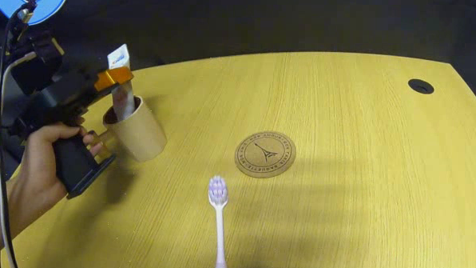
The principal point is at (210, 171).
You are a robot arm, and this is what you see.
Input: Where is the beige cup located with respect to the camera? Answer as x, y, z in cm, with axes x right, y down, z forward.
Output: (-12.4, -7.5, 40.5)
